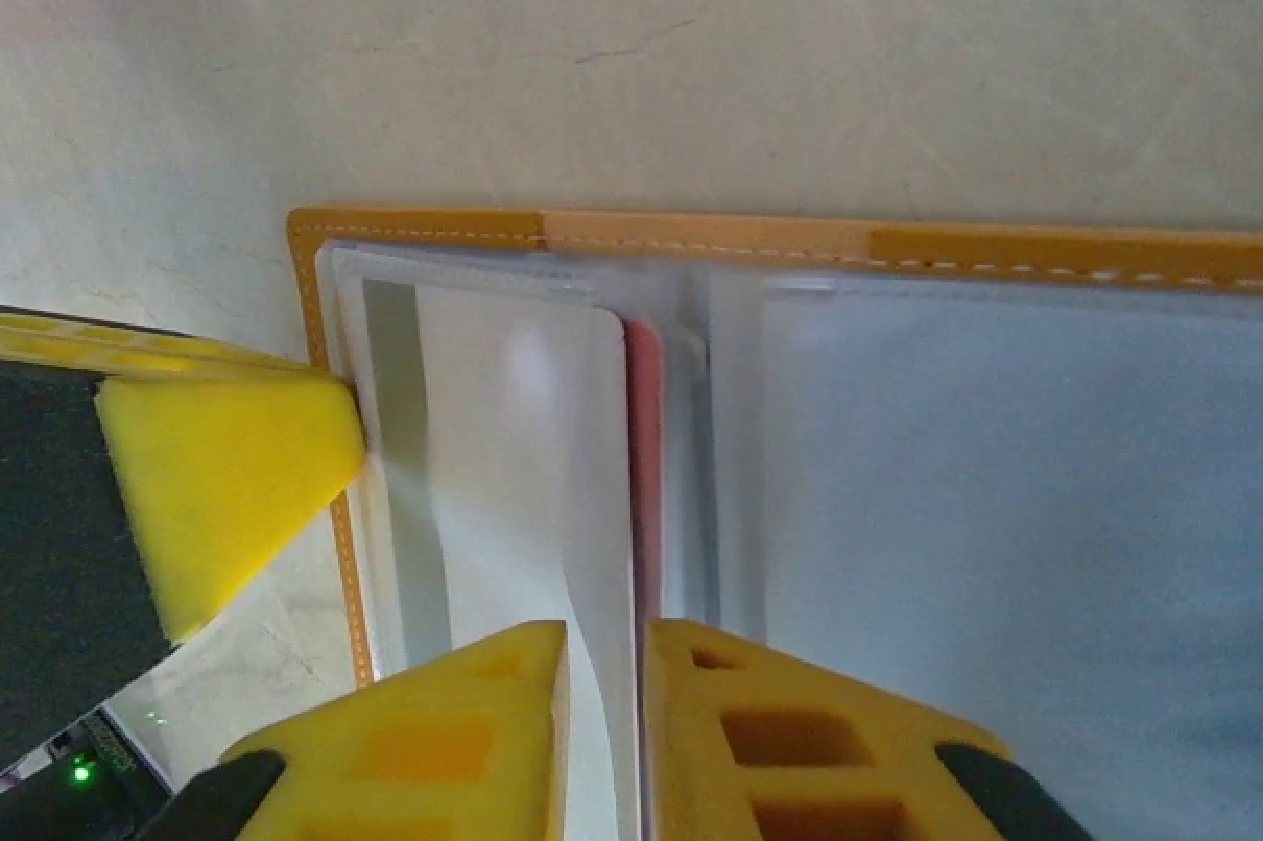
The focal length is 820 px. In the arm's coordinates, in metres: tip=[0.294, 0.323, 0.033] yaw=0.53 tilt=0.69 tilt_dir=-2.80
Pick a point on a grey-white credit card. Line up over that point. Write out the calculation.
Grey-white credit card: at (497, 478)
Where the gripper would land: (688, 592)
Offset right in the picture ≈ -0.034 m
Offset up in the picture ≈ 0.005 m
Picture right, in the arm's axes = (cos(yaw), sin(yaw)) = (cos(0.53), sin(0.53)) = (0.863, 0.506)
Picture up, in the arm's axes = (-sin(yaw), cos(yaw)) = (-0.506, 0.863)
Move = offset right · picture right + offset up · picture up = -0.034 · (0.863, 0.506) + 0.005 · (-0.506, 0.863) = (-0.032, -0.013) m
New position = tip + move = (0.294, 0.323) + (-0.032, -0.013) = (0.262, 0.310) m
Distance to move = √((-0.032)² + (-0.013)²) = 0.035 m
Lined up before moving (within 0.02 m)? 0.035 ≥ 0.02, so no
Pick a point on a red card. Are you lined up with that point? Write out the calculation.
Red card: at (646, 458)
Where the gripper would land: (688, 592)
Offset right in the picture ≈ -0.007 m
Offset up in the picture ≈ 0.018 m
Picture right, in the arm's axes = (cos(yaw), sin(yaw)) = (cos(0.53), sin(0.53)) = (0.863, 0.506)
Picture up, in the arm's axes = (-sin(yaw), cos(yaw)) = (-0.506, 0.863)
Move = offset right · picture right + offset up · picture up = -0.007 · (0.863, 0.506) + 0.018 · (-0.506, 0.863) = (-0.015, 0.012) m
New position = tip + move = (0.294, 0.323) + (-0.015, 0.012) = (0.279, 0.335) m
Distance to move = √((-0.015)² + 0.012²) = 0.019 m
Lined up (within 0.02 m)? 0.019 < 0.02, so yes
